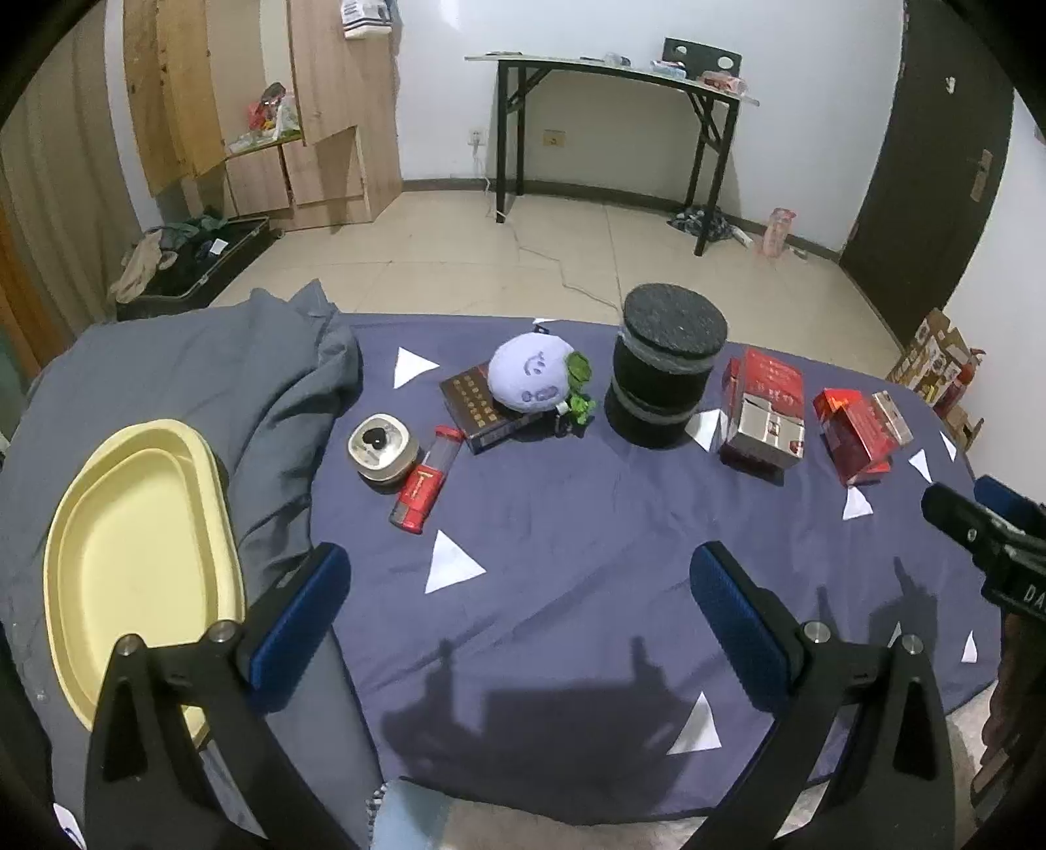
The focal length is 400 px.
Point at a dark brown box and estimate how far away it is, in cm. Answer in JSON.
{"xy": [484, 409], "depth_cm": 27.3}
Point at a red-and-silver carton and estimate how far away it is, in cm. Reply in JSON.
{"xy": [765, 409], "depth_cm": 25.0}
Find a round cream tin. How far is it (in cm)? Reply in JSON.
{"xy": [383, 450], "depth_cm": 24.8}
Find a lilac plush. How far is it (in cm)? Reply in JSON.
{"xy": [531, 374], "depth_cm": 24.9}
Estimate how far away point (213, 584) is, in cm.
19.4
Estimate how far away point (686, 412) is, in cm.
25.2
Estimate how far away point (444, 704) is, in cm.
18.8
